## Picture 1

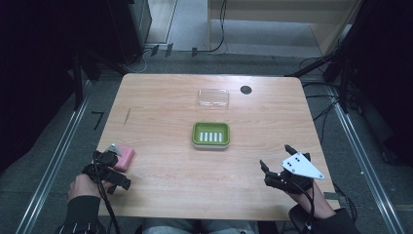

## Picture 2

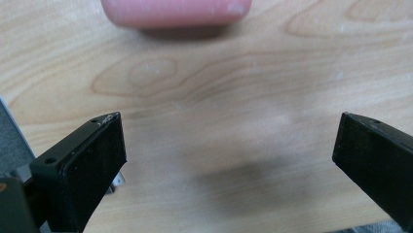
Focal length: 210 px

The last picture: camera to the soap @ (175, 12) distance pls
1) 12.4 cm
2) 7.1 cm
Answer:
2
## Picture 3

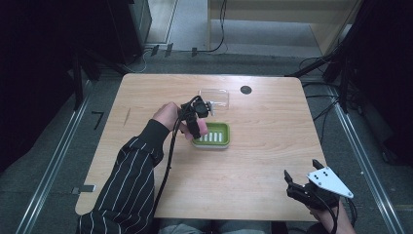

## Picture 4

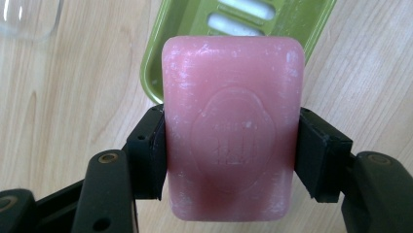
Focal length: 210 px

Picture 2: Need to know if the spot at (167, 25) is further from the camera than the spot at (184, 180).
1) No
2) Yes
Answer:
1
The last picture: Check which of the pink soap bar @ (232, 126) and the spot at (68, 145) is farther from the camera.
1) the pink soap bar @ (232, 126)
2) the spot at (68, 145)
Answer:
2
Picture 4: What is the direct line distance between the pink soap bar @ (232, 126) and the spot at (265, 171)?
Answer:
2.3 cm
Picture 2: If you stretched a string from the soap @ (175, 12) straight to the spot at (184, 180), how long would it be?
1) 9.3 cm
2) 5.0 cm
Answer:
1
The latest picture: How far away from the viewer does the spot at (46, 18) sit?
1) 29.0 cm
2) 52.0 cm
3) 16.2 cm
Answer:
3
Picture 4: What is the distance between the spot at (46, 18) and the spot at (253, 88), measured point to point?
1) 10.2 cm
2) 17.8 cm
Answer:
2
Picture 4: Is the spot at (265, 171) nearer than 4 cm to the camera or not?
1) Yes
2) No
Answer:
2
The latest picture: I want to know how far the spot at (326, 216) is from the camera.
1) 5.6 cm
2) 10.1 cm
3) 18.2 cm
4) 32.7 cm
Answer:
3
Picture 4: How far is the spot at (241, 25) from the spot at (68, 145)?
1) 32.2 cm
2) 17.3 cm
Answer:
2
